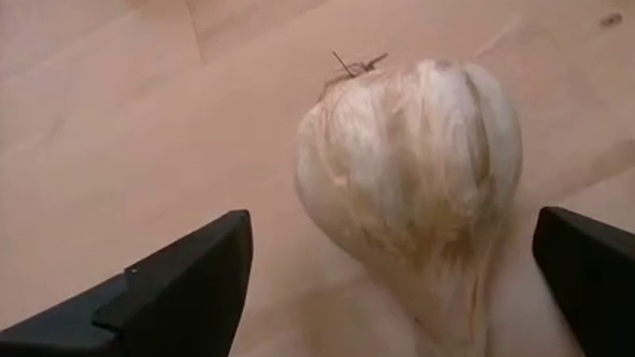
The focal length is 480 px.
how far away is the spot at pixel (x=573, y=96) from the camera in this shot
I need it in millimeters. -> Maybe 116 millimeters.
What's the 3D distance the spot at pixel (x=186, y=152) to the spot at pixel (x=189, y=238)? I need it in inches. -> 3 inches or so.
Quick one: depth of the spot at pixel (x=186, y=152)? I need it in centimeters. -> That's 15 centimeters.
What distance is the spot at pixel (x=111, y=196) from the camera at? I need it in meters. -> I'd estimate 0.16 meters.
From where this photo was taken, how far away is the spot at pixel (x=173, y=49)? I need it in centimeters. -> The camera is 17 centimeters from the spot at pixel (x=173, y=49).
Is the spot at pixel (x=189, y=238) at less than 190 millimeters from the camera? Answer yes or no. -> Yes
